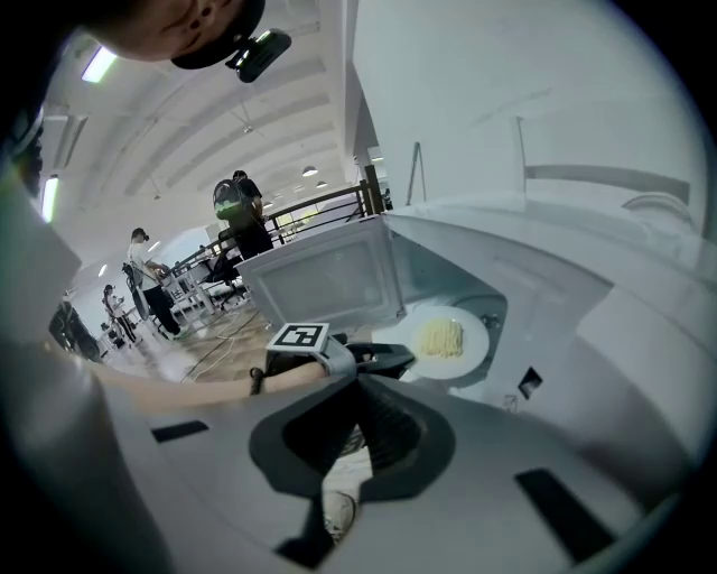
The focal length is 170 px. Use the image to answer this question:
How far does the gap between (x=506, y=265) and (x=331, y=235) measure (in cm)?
29.6

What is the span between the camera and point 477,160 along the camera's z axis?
1.189 feet

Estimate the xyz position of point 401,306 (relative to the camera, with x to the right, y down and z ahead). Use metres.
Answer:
(0.100, 0.043, 0.394)

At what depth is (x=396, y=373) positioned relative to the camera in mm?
210

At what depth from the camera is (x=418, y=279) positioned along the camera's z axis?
1.180 ft

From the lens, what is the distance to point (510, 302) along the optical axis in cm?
7.0

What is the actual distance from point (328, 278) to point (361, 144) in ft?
13.197

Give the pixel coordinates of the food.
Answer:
[439, 338]

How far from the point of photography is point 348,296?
38.4cm

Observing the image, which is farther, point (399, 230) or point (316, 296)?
point (316, 296)

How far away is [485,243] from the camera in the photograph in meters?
0.078

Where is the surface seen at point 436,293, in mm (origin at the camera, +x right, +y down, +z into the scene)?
(174, 10, 365)

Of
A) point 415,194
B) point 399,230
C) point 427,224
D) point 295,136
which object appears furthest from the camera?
point 295,136

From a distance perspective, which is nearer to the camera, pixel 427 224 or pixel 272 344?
pixel 427 224

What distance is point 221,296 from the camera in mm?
2362

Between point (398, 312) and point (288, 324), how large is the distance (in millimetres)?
264

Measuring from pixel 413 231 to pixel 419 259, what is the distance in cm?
16.7

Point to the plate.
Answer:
(476,338)

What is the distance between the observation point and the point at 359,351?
0.213 metres
